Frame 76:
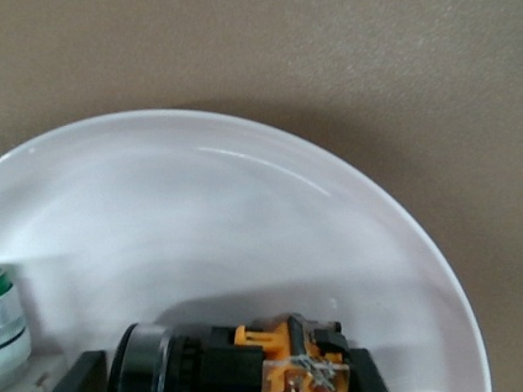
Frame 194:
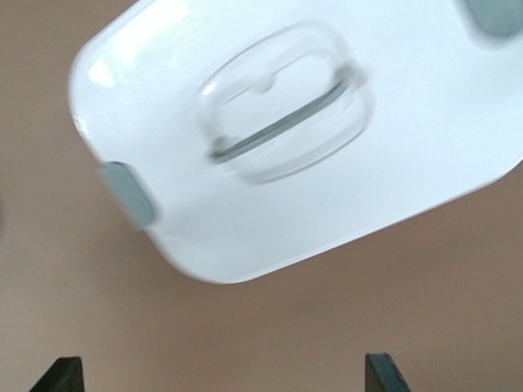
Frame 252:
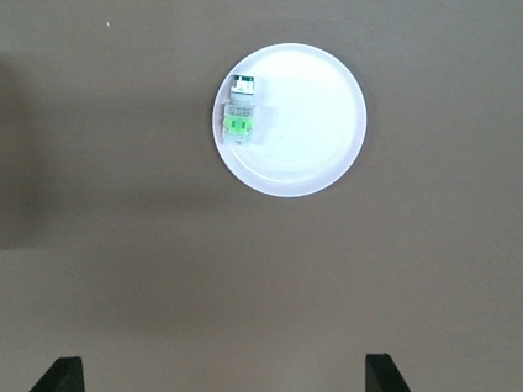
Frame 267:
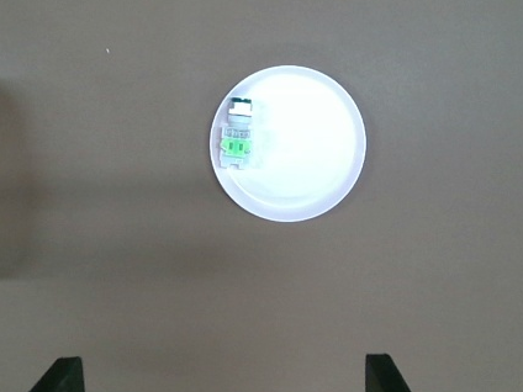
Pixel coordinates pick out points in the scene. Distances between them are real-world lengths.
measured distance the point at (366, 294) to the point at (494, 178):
21.4 cm
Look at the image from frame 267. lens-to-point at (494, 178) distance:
58.7 cm
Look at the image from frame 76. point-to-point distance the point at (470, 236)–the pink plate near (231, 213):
7.6 cm
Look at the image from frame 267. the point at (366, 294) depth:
61.1 cm
